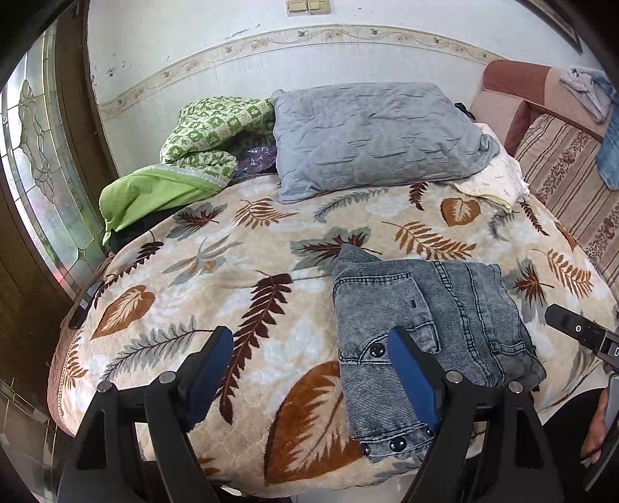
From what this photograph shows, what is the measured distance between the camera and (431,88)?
1.753ft

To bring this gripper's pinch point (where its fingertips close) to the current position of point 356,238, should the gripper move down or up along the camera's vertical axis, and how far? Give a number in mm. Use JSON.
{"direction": "up", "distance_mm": 85}

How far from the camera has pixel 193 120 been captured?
57.0cm

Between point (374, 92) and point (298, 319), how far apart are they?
0.670 m

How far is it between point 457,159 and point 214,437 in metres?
0.735

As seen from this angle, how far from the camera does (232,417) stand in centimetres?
20.7

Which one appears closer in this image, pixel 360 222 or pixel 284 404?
pixel 284 404

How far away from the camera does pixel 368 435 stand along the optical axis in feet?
0.512

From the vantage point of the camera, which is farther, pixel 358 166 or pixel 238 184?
pixel 238 184

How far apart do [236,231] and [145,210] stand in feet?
0.964

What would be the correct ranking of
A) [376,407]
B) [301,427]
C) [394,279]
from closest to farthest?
[376,407], [301,427], [394,279]

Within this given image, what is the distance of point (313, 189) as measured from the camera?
57.0cm

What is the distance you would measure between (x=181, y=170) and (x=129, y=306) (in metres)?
0.379

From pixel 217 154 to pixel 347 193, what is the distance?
1.291 feet

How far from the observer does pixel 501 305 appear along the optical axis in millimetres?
215

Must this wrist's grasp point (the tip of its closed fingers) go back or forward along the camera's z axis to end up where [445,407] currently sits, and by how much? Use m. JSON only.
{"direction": "back", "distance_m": 0.073}

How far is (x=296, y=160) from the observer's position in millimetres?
547

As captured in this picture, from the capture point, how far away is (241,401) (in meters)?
0.220

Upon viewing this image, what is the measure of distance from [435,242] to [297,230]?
0.889 feet

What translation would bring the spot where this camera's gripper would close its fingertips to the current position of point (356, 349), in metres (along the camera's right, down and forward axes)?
(0.045, 0.045, 0.084)

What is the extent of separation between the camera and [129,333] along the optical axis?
0.295 metres

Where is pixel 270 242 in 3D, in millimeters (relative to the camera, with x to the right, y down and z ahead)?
(-72, -44, 446)

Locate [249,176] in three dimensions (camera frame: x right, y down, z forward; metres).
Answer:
(-0.183, -0.275, 0.680)

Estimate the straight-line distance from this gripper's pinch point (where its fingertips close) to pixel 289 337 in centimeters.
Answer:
16.1

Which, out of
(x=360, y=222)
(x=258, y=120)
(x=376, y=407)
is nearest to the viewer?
(x=376, y=407)

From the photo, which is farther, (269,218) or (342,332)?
(269,218)

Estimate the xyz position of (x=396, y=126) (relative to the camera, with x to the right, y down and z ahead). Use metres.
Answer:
(0.231, -0.368, 0.517)
